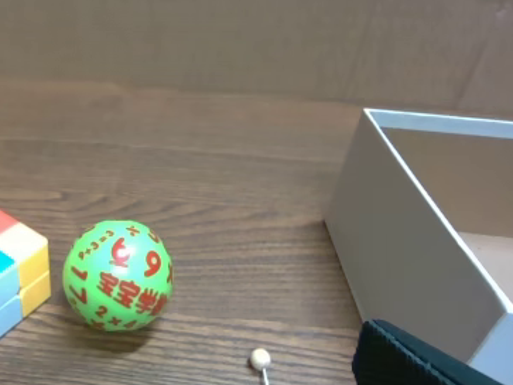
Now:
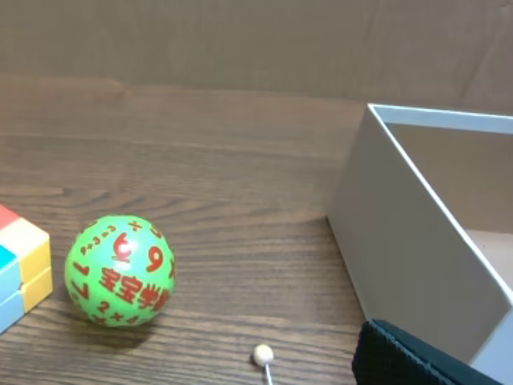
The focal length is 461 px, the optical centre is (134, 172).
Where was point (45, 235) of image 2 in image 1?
[44, 240]
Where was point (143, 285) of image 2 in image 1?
[141, 289]
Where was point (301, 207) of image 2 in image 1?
[298, 211]
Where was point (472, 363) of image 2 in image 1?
[470, 364]
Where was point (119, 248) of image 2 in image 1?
[117, 253]
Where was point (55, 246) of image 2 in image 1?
[53, 251]
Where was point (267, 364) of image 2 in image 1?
[265, 368]
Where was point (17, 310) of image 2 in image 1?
[16, 315]
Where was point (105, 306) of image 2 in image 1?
[103, 311]
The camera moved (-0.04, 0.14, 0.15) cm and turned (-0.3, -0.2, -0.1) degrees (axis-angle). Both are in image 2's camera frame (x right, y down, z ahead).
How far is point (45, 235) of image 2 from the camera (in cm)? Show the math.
Match in image 1: (44, 240)
Lens distortion: small
With the camera's turn undone = (44, 240) rotated by (0.3, 0.2, 0.1) degrees = (46, 237)
Parallax in y = 237 - 235 = 2 px, too small to triangulate
Estimated depth ≈ 27.3 cm
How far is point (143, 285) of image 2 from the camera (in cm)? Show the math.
Match in image 1: (141, 289)
Lens distortion: small
With the camera's turn undone = (141, 289) rotated by (0.3, 0.2, 0.1) degrees = (142, 286)
Parallax in x = 142 - 143 = -1 px, too small to triangulate
Estimated depth ≈ 24.6 cm
